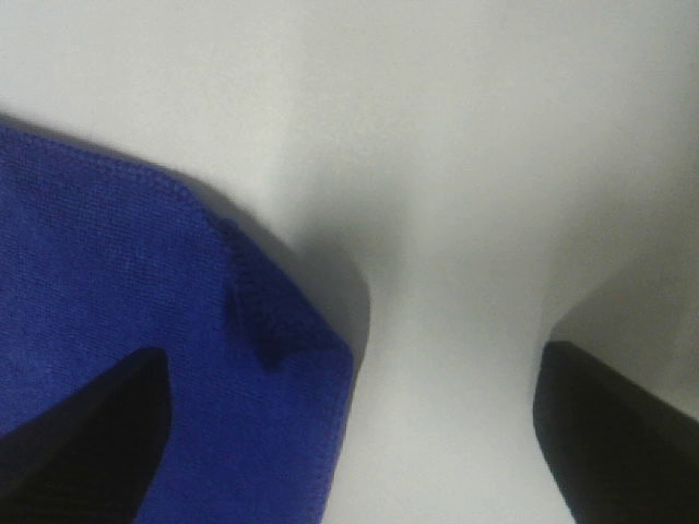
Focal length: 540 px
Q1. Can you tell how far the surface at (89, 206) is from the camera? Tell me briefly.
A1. That's 14.5 centimetres.

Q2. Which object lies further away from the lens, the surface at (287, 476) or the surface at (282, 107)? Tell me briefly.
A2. It would be the surface at (287, 476).

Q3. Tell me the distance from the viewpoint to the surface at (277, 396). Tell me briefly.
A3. The depth is 14.5 centimetres.

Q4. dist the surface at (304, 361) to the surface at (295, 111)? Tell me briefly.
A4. Approximately 6.1 centimetres.

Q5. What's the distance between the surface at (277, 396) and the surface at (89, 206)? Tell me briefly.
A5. I'd say 7.1 centimetres.

